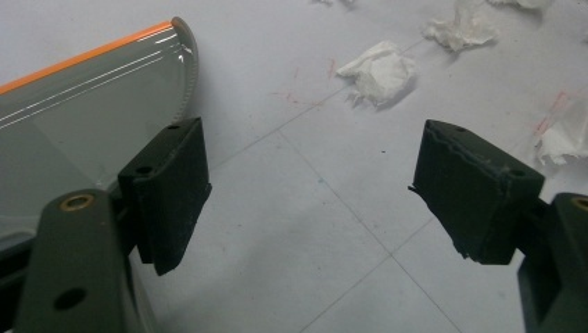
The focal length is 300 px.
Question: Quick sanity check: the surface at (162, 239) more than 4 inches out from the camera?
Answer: Nope

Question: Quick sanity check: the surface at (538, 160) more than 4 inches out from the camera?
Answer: Yep

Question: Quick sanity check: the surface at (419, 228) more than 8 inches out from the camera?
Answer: Nope

